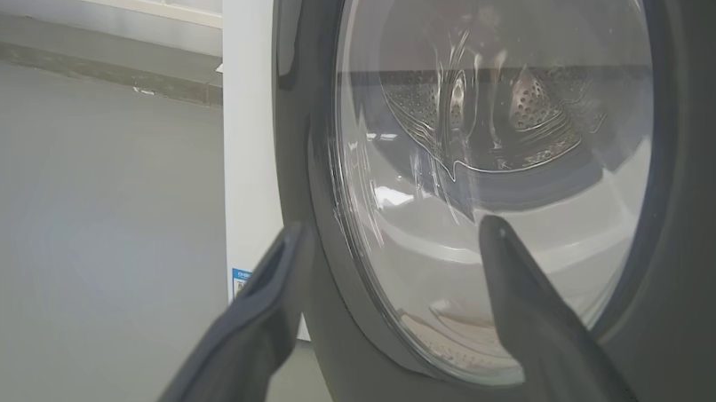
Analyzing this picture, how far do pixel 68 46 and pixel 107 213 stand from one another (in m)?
0.734

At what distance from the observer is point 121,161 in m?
1.030

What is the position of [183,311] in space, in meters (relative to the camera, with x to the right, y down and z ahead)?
(-0.261, 0.165, 0.713)

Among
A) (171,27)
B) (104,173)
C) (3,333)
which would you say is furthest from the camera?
(171,27)

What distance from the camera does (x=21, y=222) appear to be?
0.828 m

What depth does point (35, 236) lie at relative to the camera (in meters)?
0.806

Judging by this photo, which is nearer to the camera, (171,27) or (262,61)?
(262,61)

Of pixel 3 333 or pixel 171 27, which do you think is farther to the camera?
pixel 171 27

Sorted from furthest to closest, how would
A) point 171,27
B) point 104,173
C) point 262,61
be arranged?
point 171,27 → point 104,173 → point 262,61

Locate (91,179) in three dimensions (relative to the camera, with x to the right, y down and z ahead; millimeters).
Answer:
(-547, -46, 959)

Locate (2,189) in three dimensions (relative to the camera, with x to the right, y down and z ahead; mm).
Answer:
(-681, -24, 897)

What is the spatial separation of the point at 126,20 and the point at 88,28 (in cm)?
14.0

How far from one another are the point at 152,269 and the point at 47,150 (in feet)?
1.582

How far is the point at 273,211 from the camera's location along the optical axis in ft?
1.752

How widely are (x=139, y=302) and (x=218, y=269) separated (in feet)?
0.410

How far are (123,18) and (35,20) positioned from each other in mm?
292

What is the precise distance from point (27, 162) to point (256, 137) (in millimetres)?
762

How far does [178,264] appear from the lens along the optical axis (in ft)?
2.608

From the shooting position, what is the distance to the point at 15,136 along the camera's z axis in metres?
1.051

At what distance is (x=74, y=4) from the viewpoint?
131.6 centimetres

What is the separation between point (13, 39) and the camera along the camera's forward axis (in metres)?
1.278

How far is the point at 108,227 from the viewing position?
847 mm

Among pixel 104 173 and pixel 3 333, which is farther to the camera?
pixel 104 173
